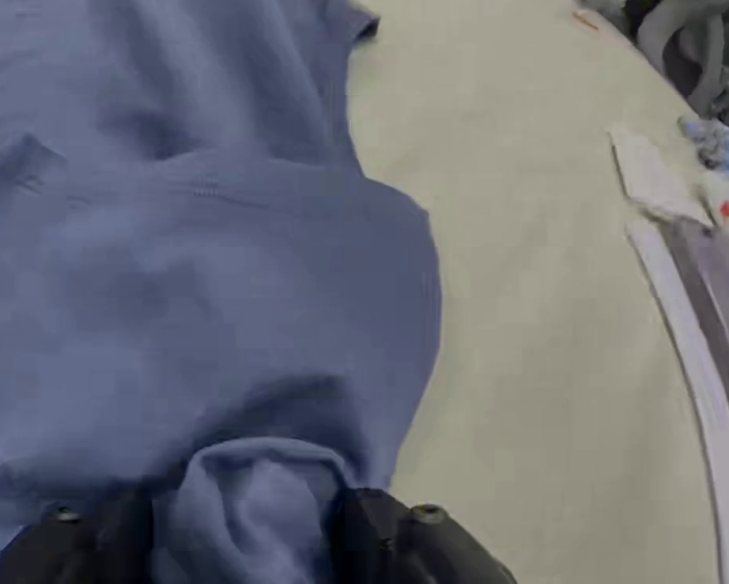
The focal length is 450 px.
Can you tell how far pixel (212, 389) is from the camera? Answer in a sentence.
Looking through the camera, pixel (212, 389) is about 10.0 centimetres away.
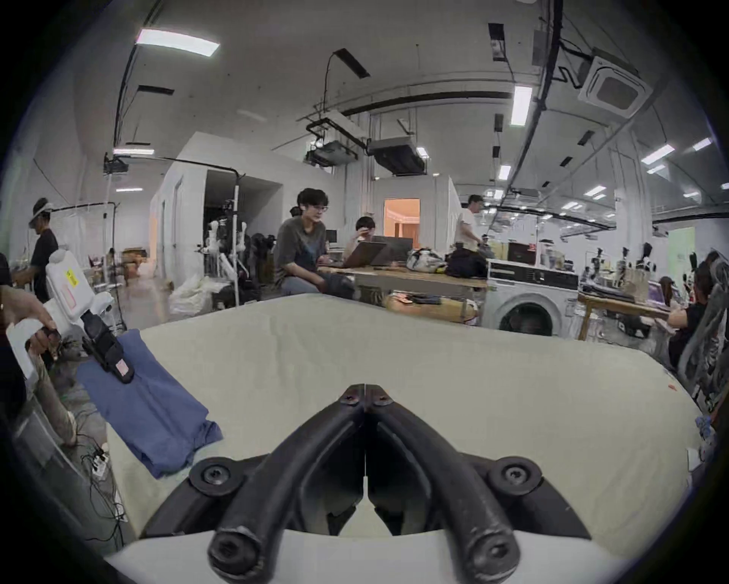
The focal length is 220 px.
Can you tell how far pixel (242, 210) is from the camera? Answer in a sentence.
Looking through the camera, pixel (242, 210) is about 492.7 centimetres away.
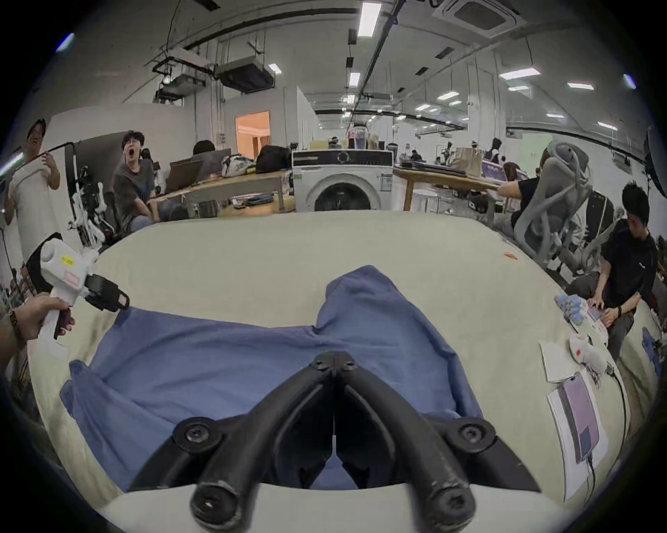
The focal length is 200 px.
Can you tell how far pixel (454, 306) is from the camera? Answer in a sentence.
Looking through the camera, pixel (454, 306) is about 31.1 centimetres away.
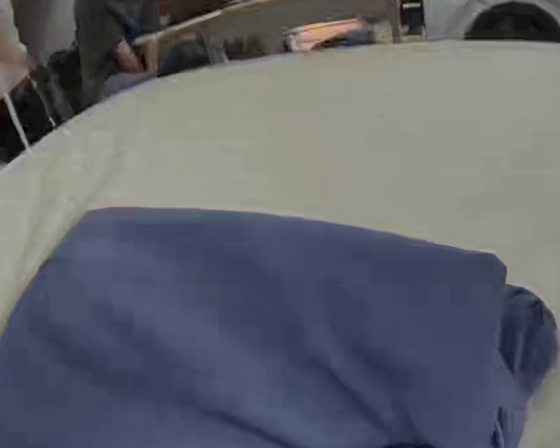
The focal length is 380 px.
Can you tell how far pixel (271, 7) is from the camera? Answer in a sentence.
Looking through the camera, pixel (271, 7) is about 116.8 centimetres away.
